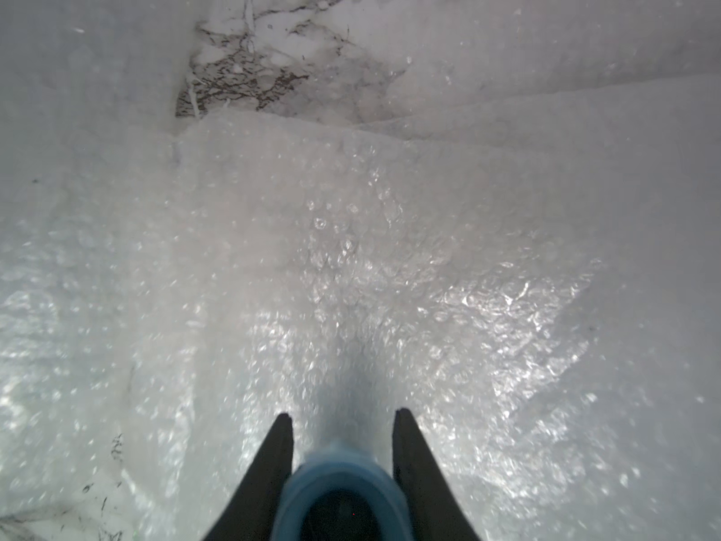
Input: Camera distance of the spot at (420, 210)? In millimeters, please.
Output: 184 mm.
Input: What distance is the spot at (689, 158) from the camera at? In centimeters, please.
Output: 18 cm.
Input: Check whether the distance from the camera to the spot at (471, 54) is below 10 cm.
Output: No.
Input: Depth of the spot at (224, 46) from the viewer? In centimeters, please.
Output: 18 cm.
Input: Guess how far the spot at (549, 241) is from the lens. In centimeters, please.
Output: 18 cm.
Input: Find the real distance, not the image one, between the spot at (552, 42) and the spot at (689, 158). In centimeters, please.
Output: 9 cm.
